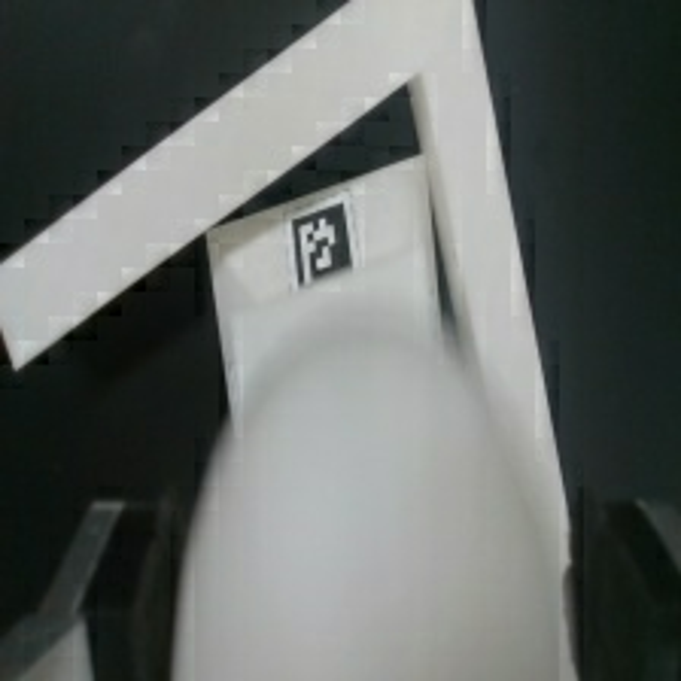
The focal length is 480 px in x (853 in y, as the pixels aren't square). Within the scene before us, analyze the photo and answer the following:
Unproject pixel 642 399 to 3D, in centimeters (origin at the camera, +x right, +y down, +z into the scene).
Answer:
(12.7, 1.6, 20.6)

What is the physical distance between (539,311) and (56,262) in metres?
0.18

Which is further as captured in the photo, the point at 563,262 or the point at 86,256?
the point at 563,262

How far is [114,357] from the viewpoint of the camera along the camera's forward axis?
0.19 meters

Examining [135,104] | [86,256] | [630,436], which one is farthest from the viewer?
[630,436]

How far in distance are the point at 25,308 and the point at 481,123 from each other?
0.519 ft

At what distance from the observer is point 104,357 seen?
194 millimetres

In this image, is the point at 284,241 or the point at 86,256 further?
the point at 284,241

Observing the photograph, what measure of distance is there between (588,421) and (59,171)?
22.2 cm

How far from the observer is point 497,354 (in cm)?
17.1

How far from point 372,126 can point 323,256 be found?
1.36 inches

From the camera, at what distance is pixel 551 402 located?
20.4 cm

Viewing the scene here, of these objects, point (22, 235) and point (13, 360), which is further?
point (22, 235)

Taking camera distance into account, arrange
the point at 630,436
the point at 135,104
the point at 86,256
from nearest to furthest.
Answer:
1. the point at 86,256
2. the point at 135,104
3. the point at 630,436

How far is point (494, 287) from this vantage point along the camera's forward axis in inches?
6.64

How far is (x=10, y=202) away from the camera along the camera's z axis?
0.613ft

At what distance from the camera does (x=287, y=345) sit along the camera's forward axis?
19.1cm

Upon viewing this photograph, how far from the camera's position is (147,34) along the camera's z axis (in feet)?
0.60

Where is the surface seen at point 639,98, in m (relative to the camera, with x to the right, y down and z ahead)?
(0.118, -0.053, 0.193)

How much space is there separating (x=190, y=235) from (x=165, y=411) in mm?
53

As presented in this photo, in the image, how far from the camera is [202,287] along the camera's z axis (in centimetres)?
19.3

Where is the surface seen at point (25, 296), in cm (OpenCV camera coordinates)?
(-10.8, -0.7, 16.2)

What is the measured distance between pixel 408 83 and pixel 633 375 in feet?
0.40
